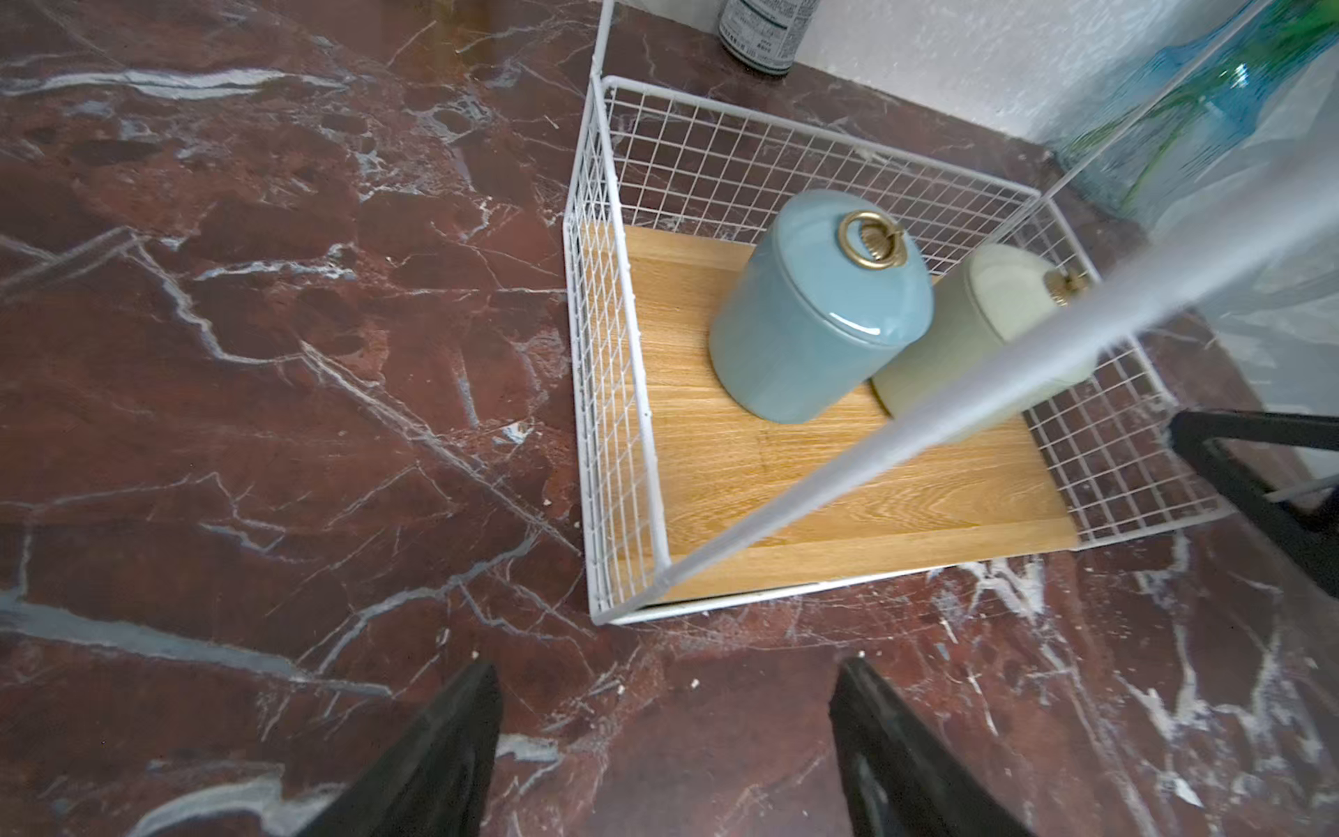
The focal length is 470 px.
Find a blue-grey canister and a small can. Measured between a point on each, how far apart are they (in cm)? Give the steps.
Blue-grey canister: at (830, 303), depth ~ 17.4 cm
Small can: at (760, 27), depth ~ 38.7 cm
Difference in the image plane ~ 26.3 cm
Depth difference = 38.7 - 17.4 = 21.3 cm
Straight-line distance = sqrt(difference in the image plane**2 + depth difference**2) = sqrt(26.3**2 + 21.3**2) = 33.8 cm
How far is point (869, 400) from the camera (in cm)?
27.4
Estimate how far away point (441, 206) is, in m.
0.244
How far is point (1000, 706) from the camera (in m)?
0.233
